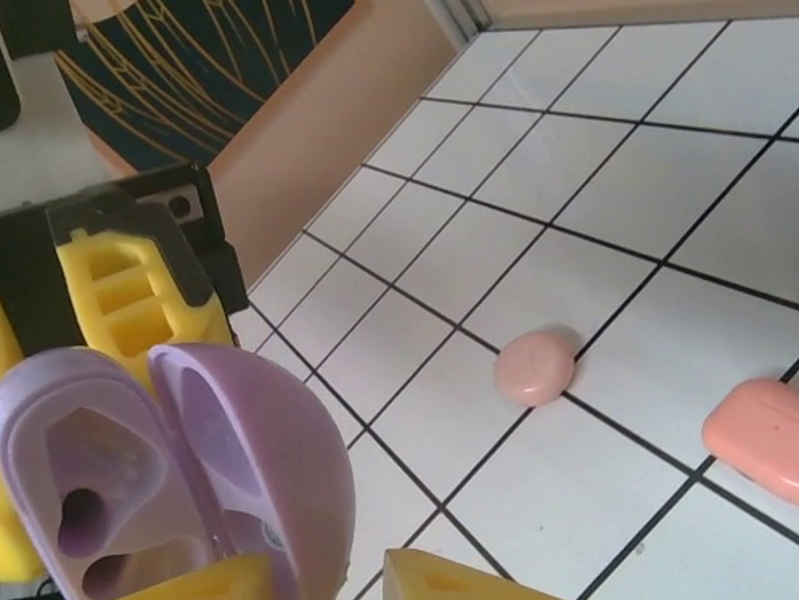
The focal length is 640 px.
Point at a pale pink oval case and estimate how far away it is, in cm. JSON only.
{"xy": [536, 365], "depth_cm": 37.8}
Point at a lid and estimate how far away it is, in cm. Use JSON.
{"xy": [267, 451], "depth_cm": 7.8}
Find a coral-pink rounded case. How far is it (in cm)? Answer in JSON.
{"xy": [769, 439], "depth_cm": 27.2}
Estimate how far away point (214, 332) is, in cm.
11.6
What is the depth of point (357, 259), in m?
0.611
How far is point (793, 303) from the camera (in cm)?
31.8
